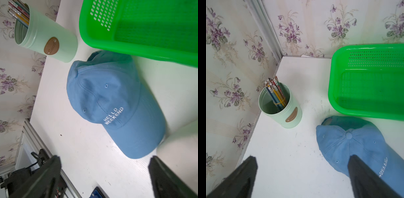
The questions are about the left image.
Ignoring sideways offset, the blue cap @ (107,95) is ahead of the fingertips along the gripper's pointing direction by 13.2 centimeters.
